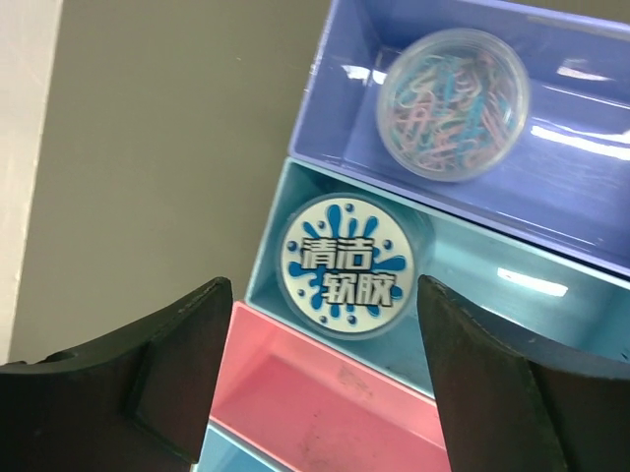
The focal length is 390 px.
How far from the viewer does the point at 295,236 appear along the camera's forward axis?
0.167 meters

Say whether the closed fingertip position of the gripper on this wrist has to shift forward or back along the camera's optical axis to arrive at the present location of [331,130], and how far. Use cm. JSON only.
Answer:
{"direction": "forward", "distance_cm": 4.0}

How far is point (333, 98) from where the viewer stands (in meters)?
0.177

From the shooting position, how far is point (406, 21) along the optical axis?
165mm

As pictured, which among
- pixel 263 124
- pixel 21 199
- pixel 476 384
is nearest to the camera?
pixel 476 384

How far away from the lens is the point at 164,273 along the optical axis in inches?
11.58

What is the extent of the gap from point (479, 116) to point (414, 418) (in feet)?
0.593

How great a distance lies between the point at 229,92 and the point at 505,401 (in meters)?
0.236

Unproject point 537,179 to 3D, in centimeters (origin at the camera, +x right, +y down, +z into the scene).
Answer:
(11.0, -2.9, 19.3)

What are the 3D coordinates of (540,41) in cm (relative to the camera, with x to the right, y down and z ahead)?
(8.4, -7.4, 14.5)

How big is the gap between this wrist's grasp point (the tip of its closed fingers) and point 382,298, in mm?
27

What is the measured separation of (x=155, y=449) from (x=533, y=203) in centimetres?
19.4

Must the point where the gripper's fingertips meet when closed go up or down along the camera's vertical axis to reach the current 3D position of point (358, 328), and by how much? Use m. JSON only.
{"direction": "down", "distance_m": 0.020}

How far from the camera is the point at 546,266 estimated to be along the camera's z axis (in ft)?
0.649

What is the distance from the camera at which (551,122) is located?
18.7 centimetres

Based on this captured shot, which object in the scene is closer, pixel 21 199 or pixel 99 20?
pixel 99 20

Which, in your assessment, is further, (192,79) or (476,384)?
(192,79)

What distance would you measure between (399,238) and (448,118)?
5.7cm

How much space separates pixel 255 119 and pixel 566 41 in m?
0.170

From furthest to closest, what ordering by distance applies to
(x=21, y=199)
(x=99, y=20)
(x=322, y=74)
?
(x=21, y=199), (x=99, y=20), (x=322, y=74)

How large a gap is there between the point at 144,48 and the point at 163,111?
46 mm

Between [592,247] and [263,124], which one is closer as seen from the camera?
[592,247]

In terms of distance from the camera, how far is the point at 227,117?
0.830 feet

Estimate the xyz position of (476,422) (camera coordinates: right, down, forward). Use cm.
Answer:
(3.7, 4.3, 8.9)

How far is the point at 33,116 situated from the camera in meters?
0.312

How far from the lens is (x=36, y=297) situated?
0.354 m

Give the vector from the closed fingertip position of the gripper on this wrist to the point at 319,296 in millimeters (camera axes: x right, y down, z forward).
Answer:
(-1, 7, 19)
